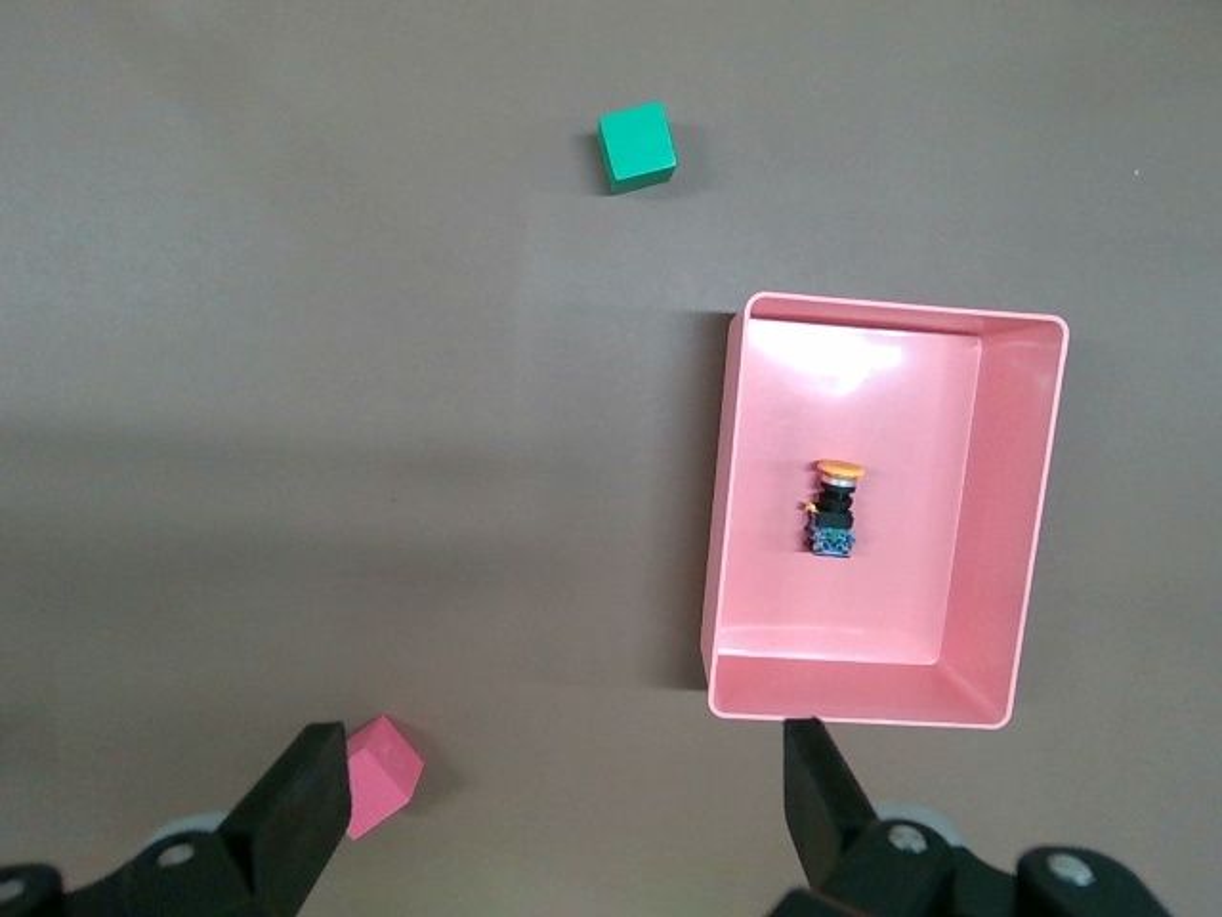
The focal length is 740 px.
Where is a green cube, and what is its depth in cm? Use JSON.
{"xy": [634, 134], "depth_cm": 55.9}
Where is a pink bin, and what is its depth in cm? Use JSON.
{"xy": [902, 631], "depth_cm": 67.1}
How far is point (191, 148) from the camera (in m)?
0.590
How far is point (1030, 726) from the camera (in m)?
0.688
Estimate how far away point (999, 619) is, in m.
0.604
